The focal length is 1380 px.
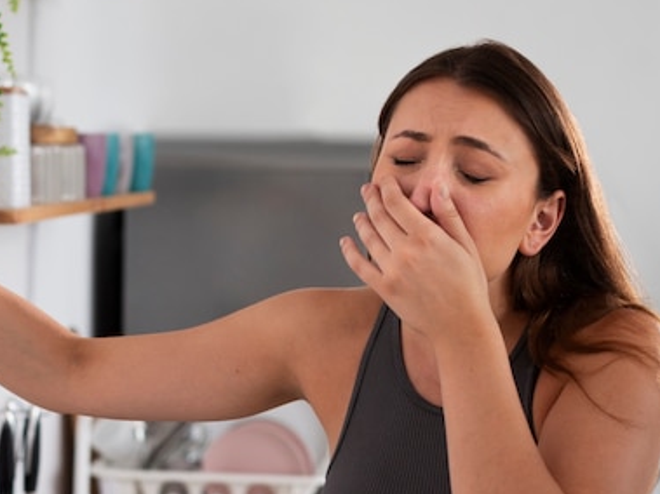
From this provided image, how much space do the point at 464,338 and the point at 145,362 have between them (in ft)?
1.53

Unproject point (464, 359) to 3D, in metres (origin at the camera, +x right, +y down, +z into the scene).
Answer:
(0.11, 0.10, 1.19)

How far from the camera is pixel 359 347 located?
5.00 feet

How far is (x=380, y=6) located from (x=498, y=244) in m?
1.83

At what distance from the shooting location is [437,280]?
118 centimetres

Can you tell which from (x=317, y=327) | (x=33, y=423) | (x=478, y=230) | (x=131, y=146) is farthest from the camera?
(x=131, y=146)

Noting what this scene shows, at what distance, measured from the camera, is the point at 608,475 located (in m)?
1.24

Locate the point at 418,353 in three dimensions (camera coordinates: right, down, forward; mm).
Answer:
(93, 113, 1459)

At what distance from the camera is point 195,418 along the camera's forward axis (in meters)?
1.57

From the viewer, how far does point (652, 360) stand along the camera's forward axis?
52.0 inches

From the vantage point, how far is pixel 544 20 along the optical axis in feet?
10.0

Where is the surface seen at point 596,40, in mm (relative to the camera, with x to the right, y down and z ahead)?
(579, -449, 3044)

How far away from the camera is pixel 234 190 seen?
2.90 metres

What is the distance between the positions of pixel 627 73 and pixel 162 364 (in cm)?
181

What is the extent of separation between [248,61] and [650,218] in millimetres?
955

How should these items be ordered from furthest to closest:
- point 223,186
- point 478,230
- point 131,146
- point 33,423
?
1. point 223,186
2. point 131,146
3. point 33,423
4. point 478,230

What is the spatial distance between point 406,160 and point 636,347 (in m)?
0.28

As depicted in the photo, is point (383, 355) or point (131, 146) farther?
point (131, 146)

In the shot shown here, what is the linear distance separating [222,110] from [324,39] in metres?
0.28

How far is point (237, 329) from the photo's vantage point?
1.54 m

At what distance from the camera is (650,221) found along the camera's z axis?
3.08 metres

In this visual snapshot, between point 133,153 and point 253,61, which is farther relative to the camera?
point 253,61

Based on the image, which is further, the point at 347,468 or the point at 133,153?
the point at 133,153
